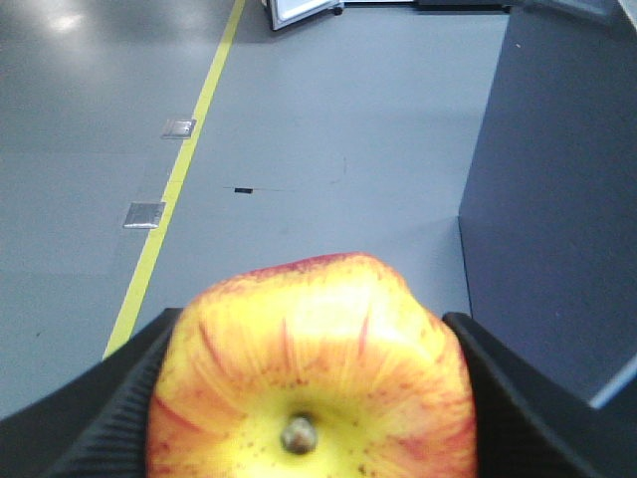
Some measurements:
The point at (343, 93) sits 2023 millimetres from the camera.
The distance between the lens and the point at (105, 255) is 1561 millimetres.
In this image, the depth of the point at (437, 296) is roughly 1393 millimetres.
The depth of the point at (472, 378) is 103 millimetres.
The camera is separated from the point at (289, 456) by 94 millimetres.
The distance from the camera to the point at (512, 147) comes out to 1020 millimetres.
